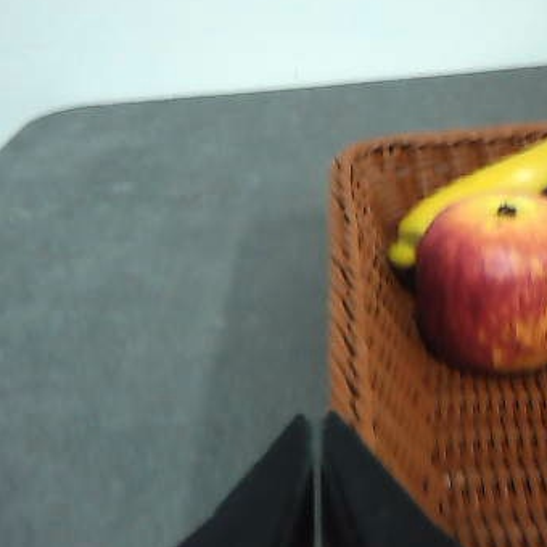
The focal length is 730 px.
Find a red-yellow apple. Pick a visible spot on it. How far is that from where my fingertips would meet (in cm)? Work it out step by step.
Where the fingertips would meet: pixel (323, 435), depth ≈ 12.3 cm
Red-yellow apple: pixel (504, 266), depth ≈ 27.4 cm
Forward = object depth − fingertip depth = 27.4 − 12.3 = 15.1 cm
Right of the fingertips ≈ 6.9 cm
Down from the fingertips ≈ -2.7 cm
Distance = √(forward² + right² + down²) = √(15.1² + 6.9² + (-2.7)²) = 16.8 cm
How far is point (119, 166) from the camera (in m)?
0.576
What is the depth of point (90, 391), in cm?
33.6
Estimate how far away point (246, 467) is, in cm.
28.8
